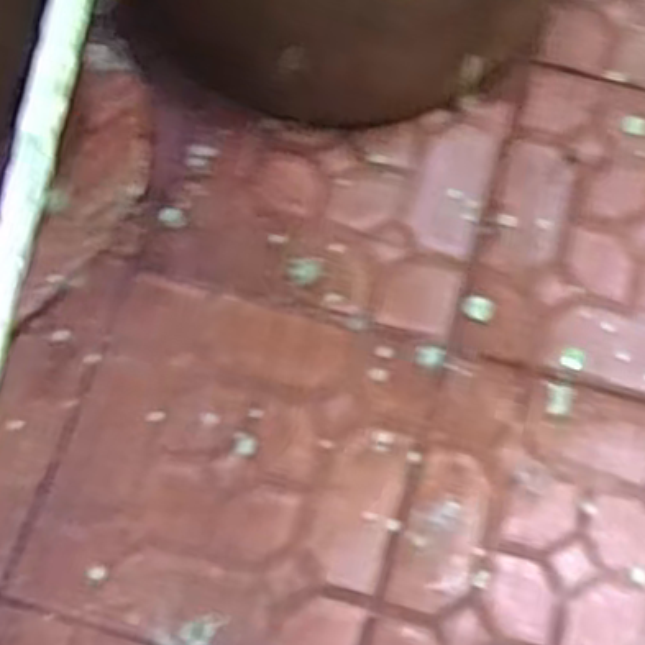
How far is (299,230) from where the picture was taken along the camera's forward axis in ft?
2.404

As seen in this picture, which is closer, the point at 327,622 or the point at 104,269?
the point at 327,622

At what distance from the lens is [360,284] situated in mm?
713

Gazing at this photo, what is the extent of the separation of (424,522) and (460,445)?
0.048 meters

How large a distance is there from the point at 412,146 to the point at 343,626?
290 millimetres

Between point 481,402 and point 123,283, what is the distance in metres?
0.231

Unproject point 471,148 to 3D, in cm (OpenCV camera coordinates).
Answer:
(9.5, -11.1, 72.8)

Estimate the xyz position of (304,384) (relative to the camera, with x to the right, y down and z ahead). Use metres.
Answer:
(-0.009, 0.036, 0.702)

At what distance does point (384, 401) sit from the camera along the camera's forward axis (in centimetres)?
69.1

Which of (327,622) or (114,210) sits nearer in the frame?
(327,622)

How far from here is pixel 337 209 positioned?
73.0cm

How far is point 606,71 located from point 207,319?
0.992 ft

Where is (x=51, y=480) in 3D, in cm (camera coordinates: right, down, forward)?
(-15.1, 8.7, 70.4)

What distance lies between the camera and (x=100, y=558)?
68.6cm

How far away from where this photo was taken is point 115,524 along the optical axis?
0.692 meters

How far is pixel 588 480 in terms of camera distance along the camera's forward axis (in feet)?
2.179

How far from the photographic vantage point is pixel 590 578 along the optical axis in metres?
0.651

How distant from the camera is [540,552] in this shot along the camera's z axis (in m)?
0.657

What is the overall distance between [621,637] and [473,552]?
92 mm

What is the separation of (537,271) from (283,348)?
0.528 ft
